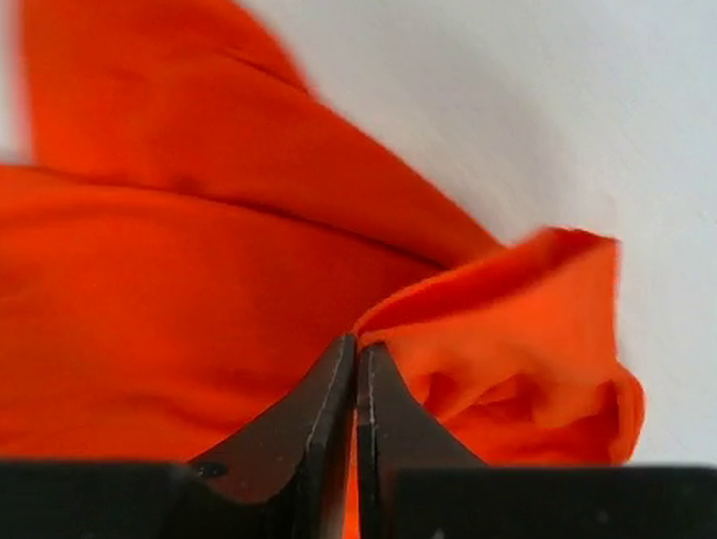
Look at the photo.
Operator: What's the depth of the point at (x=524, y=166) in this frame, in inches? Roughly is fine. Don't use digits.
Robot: Fourteen inches.
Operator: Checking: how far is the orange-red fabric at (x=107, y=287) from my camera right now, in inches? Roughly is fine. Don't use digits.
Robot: Thirteen inches.
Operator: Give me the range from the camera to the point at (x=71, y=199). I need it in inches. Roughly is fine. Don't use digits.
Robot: Thirteen inches.
